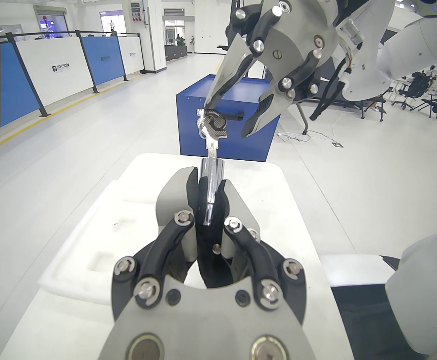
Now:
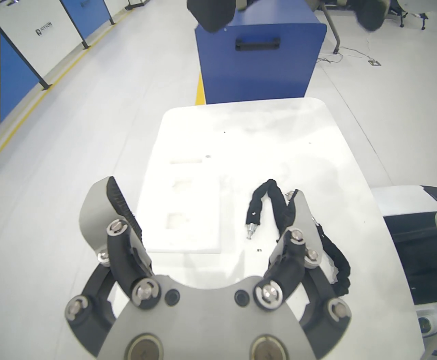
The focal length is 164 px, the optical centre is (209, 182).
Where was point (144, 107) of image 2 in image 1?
[131, 151]
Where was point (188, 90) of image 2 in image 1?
[176, 144]
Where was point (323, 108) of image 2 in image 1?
[279, 173]
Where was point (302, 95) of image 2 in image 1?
[264, 160]
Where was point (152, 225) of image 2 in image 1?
[75, 263]
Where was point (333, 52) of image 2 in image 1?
[302, 133]
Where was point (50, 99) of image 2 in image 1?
[44, 125]
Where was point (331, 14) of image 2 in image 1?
[302, 105]
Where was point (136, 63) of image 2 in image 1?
[136, 114]
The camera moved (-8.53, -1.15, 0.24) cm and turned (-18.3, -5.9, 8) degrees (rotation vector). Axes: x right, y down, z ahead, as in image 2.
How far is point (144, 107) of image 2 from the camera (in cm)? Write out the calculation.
In image 1: (131, 151)
Lens distortion: small
Without the rotation = (131, 151) rotated by (18.3, 5.9, -8) degrees = (136, 106)
Shift in x = 136 - 144 = -8 px, too small to triangulate
Estimated depth ≈ 169.1 cm
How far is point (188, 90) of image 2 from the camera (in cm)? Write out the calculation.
In image 1: (176, 144)
Lens distortion: small
Without the rotation = (176, 144) rotated by (18.3, 5.9, -8) degrees = (181, 88)
Shift in x = 181 - 188 = -7 px, too small to triangulate
Estimated depth ≈ 175.3 cm
